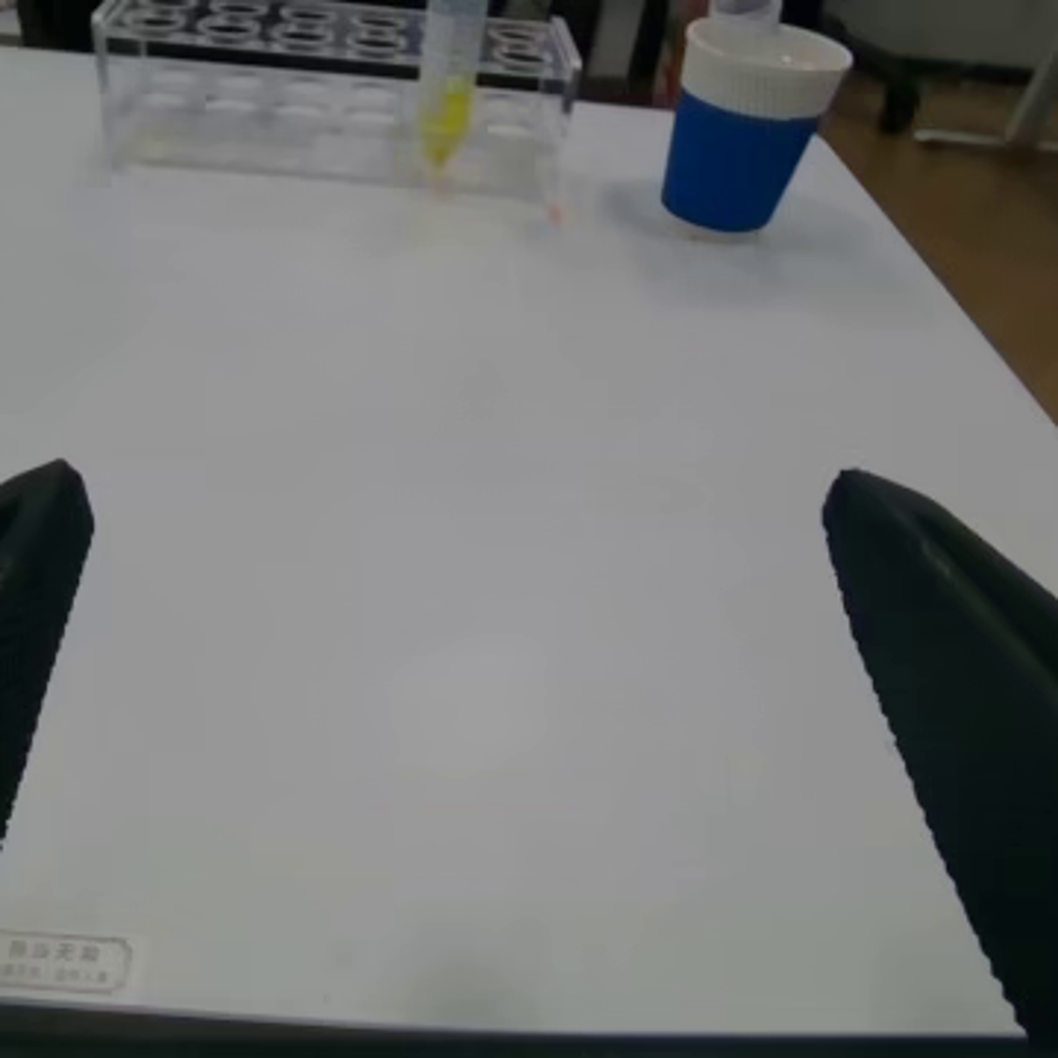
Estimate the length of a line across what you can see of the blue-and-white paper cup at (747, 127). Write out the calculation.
True span ≈ 6.2 cm
Edges: (677, 116), (808, 137)
Span in pixels = √((808 - 677)² + (137 - 116)²) = 133 px
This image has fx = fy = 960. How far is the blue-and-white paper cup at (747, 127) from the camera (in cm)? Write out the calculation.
Distance = focal length × true span / span in pixels = 960 × 6.2 / 133 = 44.8 cm
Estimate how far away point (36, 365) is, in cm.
36.8
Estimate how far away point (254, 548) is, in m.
0.306
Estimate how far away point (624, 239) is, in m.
0.485
